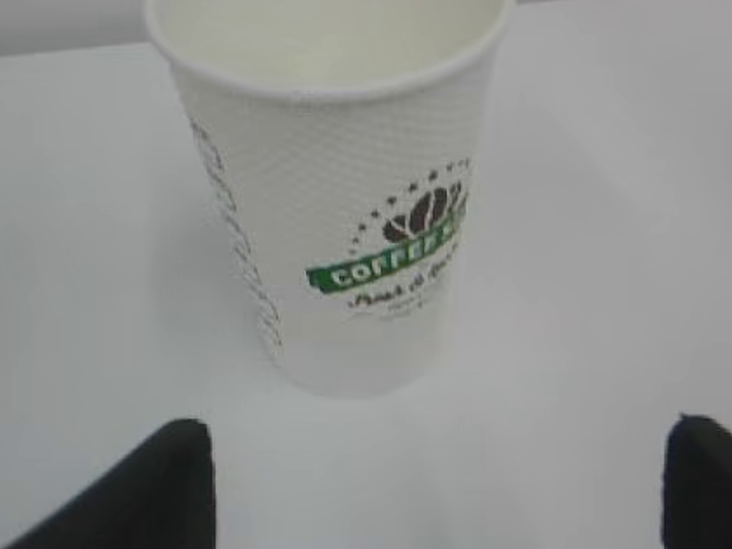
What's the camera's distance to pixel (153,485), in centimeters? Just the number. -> 10.0
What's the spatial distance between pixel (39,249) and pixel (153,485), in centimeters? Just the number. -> 23.8
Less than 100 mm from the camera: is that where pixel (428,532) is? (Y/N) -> N
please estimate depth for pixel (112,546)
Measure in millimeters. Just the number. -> 89
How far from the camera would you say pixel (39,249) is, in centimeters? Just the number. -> 31.6
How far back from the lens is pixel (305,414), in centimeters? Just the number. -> 26.0
